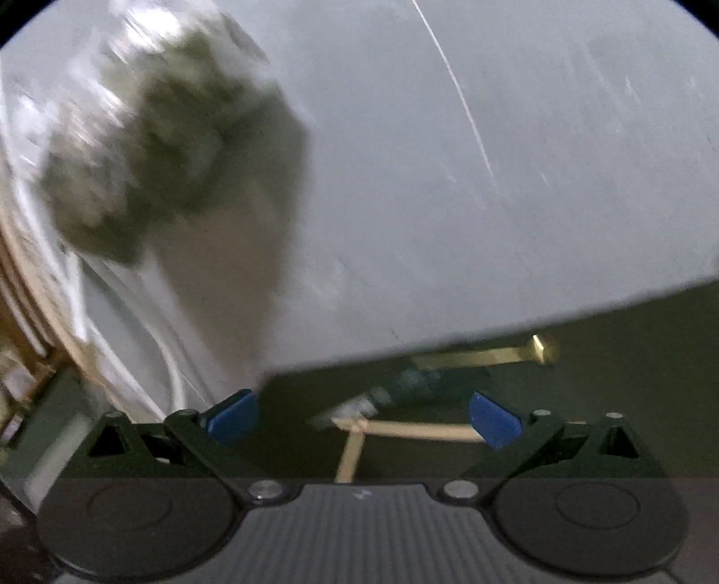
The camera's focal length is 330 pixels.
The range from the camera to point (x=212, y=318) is 0.468 meters.
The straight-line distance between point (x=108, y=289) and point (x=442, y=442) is 0.591 meters.
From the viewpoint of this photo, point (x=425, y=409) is 0.305 meters away.
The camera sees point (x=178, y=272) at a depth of 0.432 meters.
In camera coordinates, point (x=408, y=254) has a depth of 0.334 meters.
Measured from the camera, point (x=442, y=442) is 0.264 meters away.
